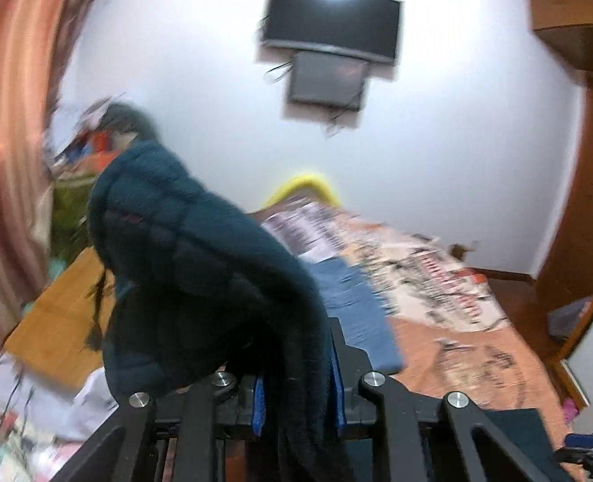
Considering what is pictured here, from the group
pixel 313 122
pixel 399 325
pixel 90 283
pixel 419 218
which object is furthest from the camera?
pixel 419 218

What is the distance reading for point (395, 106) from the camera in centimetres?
132.4

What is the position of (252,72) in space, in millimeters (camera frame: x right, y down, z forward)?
(-237, -912, 1271)

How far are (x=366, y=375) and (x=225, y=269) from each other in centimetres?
5.3

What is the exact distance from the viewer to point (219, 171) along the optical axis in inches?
59.27

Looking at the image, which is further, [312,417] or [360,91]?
[360,91]

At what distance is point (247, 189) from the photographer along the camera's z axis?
1.552 meters

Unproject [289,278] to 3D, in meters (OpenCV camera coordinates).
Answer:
(-0.002, 0.010, 0.074)

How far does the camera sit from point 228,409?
6.6 centimetres

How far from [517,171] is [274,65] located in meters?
1.712

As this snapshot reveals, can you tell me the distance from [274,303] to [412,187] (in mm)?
1648

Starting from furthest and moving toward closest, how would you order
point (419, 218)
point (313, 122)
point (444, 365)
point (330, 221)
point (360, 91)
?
point (419, 218)
point (313, 122)
point (360, 91)
point (330, 221)
point (444, 365)

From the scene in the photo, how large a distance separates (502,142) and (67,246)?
2854 mm

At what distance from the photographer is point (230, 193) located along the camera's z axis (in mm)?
1563

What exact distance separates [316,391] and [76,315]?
615 mm

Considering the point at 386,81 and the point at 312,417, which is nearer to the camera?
the point at 312,417

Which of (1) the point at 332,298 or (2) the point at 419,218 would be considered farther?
(2) the point at 419,218

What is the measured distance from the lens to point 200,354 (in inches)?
3.51

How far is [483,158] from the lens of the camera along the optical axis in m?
1.407

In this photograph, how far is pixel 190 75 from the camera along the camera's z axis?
1264 mm

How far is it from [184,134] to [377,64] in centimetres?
114.6

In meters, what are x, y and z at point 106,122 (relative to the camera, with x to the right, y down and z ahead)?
(-1.034, -0.669, 1.141)

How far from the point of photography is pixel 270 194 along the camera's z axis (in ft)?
5.144
